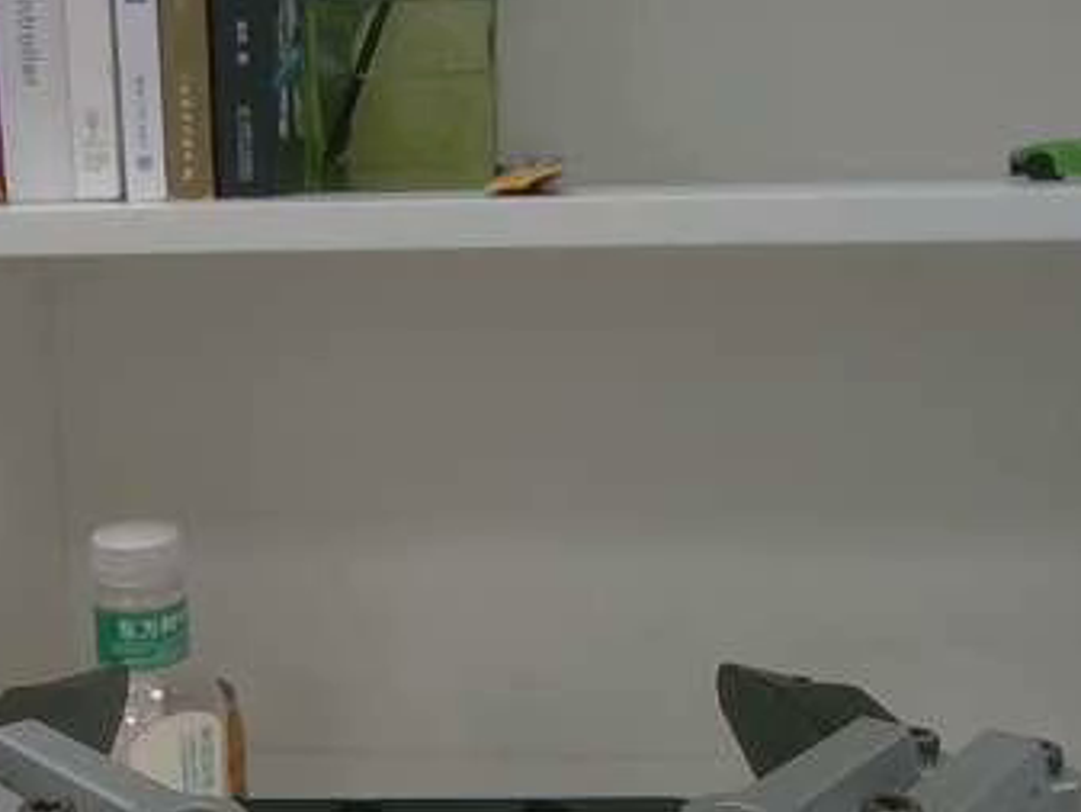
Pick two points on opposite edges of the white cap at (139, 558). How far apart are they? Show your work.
Real span ≈ 3.8 cm
Opposite edges: (91, 558), (181, 558)
Span in pixels = 181 − 91 = 90 px
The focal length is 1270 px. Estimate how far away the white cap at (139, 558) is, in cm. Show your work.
Distance = focal length × real span / span in pixels = 1270 × 3.8 / 90 = 53.6 cm
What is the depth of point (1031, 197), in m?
0.46
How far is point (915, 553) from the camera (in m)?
0.72
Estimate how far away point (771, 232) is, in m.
0.46
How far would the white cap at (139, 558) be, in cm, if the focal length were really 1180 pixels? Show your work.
Distance = focal length × real span / span in pixels = 1180 × 3.8 / 90 = 49.8 cm
